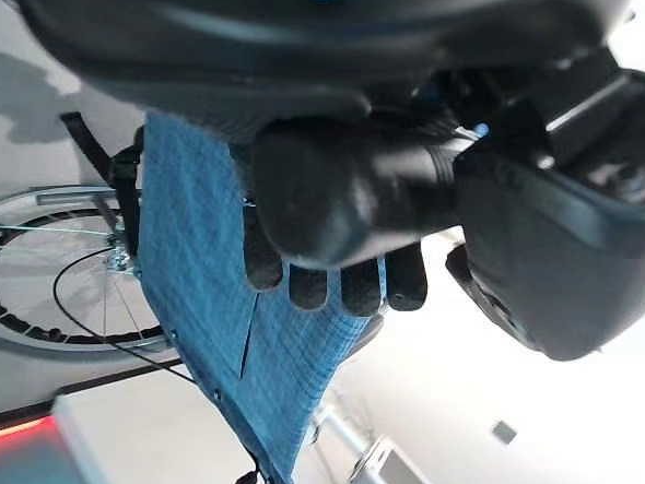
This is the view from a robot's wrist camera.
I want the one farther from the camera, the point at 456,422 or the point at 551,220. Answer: point at 456,422
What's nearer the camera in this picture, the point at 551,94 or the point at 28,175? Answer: point at 551,94
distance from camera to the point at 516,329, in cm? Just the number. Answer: 8
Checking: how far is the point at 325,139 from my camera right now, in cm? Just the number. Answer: 7
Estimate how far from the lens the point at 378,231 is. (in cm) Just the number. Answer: 7
